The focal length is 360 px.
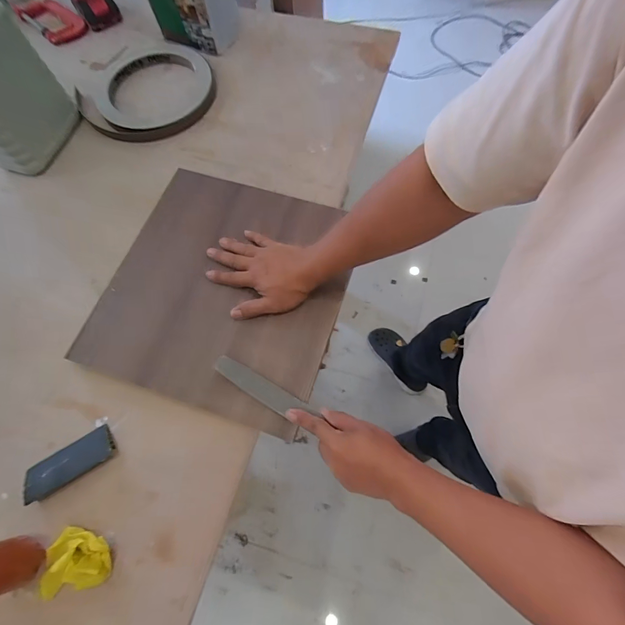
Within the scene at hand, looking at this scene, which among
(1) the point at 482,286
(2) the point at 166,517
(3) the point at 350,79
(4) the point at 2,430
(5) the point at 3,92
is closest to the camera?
(2) the point at 166,517

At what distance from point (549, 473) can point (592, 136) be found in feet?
0.801

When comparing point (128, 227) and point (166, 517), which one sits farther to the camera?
point (128, 227)

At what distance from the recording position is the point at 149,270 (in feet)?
1.804

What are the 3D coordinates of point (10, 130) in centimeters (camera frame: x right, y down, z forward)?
(-51.0, -30.7, 60.3)

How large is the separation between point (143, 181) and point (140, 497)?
20.73 inches

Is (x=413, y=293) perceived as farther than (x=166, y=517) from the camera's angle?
Yes

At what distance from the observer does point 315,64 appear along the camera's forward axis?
0.719 m

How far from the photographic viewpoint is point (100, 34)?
2.668ft

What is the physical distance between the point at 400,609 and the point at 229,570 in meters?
0.509

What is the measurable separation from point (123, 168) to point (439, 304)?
3.544 feet

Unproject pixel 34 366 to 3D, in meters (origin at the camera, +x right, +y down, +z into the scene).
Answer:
(-0.401, 0.078, 0.516)

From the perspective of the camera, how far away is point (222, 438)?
1.548 feet

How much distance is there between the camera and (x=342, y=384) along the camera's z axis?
4.120ft

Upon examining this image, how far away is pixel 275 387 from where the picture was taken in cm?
48.0

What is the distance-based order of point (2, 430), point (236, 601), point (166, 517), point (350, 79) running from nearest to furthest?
1. point (166, 517)
2. point (2, 430)
3. point (350, 79)
4. point (236, 601)

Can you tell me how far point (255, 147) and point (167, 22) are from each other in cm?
39.3

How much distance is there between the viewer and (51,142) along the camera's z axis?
67.2cm

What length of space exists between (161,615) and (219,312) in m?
0.368

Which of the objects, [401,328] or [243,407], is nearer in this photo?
[243,407]

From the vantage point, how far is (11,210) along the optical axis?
0.656 meters

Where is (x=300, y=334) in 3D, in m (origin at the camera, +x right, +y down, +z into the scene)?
(-0.017, 0.032, 0.511)

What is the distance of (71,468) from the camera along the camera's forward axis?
0.459 m
